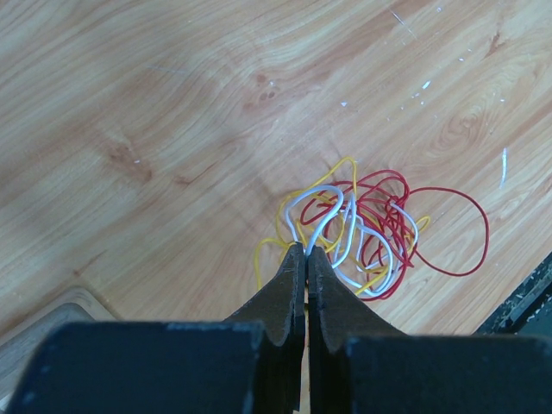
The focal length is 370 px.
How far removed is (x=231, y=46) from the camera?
0.223 metres

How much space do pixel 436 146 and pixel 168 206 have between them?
0.199 m

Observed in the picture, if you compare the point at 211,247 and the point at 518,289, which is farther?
the point at 518,289

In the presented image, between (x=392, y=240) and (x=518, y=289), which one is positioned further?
(x=518, y=289)

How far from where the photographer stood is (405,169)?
27.2cm

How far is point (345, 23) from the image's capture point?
242 millimetres

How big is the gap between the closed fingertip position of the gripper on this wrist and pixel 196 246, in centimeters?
10.5

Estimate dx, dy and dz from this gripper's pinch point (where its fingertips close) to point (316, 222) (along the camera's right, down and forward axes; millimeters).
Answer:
(15, -8, 107)

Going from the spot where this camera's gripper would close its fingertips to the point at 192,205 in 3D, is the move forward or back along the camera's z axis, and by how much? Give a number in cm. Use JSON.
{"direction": "forward", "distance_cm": 8.1}

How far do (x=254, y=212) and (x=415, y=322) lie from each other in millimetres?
166

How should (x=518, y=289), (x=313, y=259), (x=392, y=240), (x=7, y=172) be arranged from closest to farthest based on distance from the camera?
(x=313, y=259), (x=7, y=172), (x=392, y=240), (x=518, y=289)

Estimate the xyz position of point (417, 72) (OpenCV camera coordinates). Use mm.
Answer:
(103, -98, 263)

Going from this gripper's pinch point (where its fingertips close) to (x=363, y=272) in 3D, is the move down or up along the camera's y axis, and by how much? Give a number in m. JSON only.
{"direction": "down", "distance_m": 0.030}

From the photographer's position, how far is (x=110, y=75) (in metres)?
0.207

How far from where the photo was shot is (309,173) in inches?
9.82

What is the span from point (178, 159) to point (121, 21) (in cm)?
7.7

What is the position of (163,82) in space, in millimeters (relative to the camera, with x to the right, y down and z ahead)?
(-63, -70, 216)

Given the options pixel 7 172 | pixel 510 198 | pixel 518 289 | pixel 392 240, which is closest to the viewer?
pixel 7 172

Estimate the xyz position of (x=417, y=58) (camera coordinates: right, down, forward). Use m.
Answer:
(0.102, -0.108, 0.261)

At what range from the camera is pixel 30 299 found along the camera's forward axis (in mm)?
212

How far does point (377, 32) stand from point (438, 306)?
8.68 inches

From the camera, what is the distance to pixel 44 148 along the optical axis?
20.3 cm

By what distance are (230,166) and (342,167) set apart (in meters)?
0.078

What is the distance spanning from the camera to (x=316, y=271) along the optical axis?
0.364 feet

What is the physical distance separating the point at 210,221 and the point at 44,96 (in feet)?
0.352

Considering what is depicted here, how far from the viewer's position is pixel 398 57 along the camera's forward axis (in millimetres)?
257

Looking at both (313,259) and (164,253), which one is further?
(164,253)
